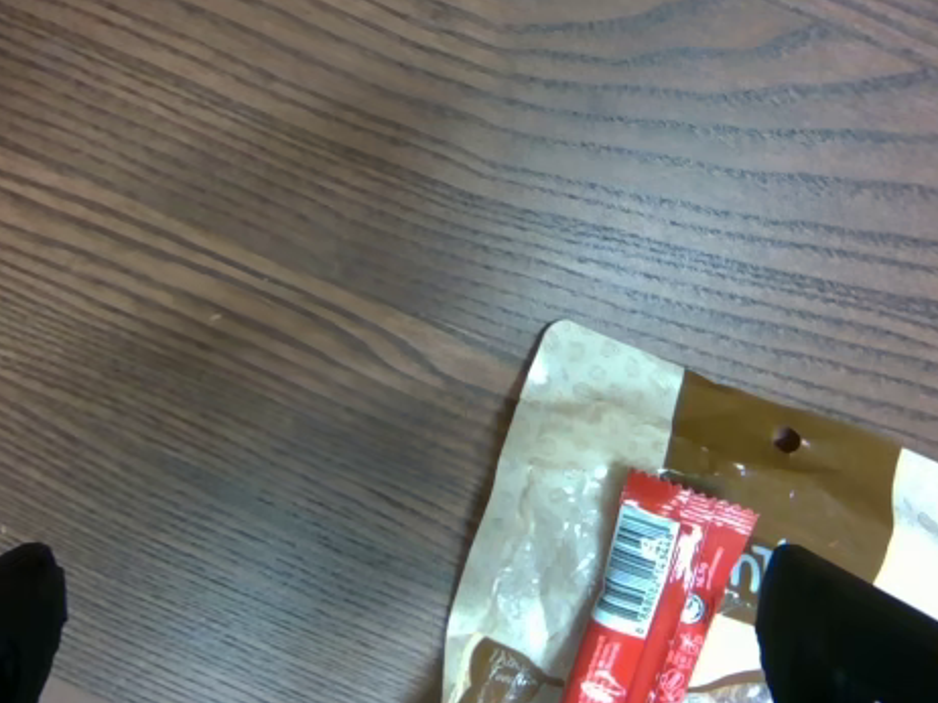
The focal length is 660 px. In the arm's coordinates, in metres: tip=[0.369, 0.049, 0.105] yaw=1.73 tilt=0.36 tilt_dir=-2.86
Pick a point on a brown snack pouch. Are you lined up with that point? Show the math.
Brown snack pouch: at (912, 523)
Spot straight below the gripper: (416, 424)
Gap right in the image: about 0.145 m
Gap up in the image: about -0.025 m
Image right, in the arm's axes = (cos(yaw), sin(yaw)) = (cos(1.73), sin(1.73)) = (-0.159, 0.987)
Image up, in the arm's axes = (-sin(yaw), cos(yaw)) = (-0.987, -0.159)
Move = gap right * image right + gap up * image up = 0.145 * (-0.159, 0.987) + (-0.025) * (-0.987, -0.159) = (0.002, 0.147) m
New position = tip + move = (0.369, 0.049) + (0.002, 0.147) = (0.371, 0.196) m
Length of the move = sqrt(0.002^2 + 0.147^2) = 0.147 m
Lined up (within 0.02 m)? 0.147 >= 0.02, so no
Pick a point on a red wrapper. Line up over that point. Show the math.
Red wrapper: at (681, 533)
Spot straight below the gripper: (416, 424)
Gap right in the image: about 0.070 m
Gap up in the image: about -0.021 m
Image right, in the arm's axes = (cos(yaw), sin(yaw)) = (cos(1.73), sin(1.73)) = (-0.159, 0.987)
Image up, in the arm's axes = (-sin(yaw), cos(yaw)) = (-0.987, -0.159)
Move = gap right * image right + gap up * image up = 0.070 * (-0.159, 0.987) + (-0.021) * (-0.987, -0.159) = (0.010, 0.072) m
New position = tip + move = (0.369, 0.049) + (0.010, 0.072) = (0.379, 0.121) m
Length of the move = sqrt(0.010^2 + 0.072^2) = 0.073 m
Lined up before the move (within 0.02 m)? 0.073 >= 0.02, so no
